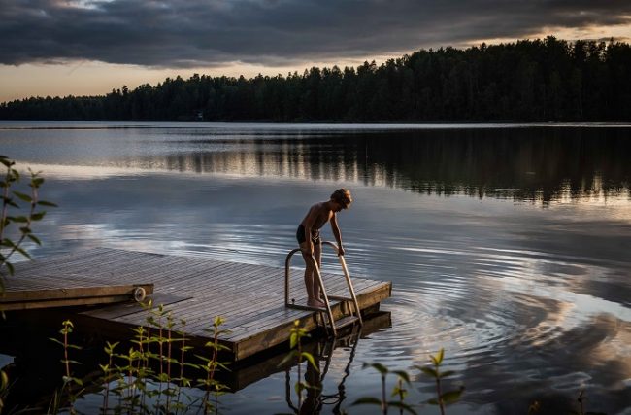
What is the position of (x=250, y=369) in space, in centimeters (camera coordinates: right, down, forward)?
(-77, 193, 859)

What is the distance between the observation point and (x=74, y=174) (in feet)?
124

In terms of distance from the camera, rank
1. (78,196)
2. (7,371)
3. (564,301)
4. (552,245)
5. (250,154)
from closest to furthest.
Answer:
(7,371), (564,301), (552,245), (78,196), (250,154)

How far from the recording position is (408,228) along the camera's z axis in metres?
18.4

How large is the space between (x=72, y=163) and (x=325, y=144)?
28.3 meters

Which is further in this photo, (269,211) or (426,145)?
(426,145)

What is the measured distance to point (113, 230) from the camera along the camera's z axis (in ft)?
61.2

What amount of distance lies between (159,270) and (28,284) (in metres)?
3.04

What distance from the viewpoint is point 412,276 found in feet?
42.3

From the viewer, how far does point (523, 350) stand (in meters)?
8.96

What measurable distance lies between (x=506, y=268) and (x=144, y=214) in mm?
12070

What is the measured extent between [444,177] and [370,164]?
8.29 m

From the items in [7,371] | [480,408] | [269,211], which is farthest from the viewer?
[269,211]

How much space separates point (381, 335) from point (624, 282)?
5.15 meters

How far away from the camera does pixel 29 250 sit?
15.4 metres

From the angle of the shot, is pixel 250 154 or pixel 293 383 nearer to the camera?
pixel 293 383

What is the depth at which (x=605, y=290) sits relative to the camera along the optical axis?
11.8 metres

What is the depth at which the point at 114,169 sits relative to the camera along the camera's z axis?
4081 cm

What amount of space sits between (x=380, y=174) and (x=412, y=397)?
28.3 metres

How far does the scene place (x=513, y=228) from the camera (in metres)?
18.3

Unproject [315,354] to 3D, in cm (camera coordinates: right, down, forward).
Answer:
(-1, 188, 923)

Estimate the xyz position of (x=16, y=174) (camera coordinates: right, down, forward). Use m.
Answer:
(-1.51, -0.17, 3.63)

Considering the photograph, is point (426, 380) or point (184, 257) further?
point (184, 257)
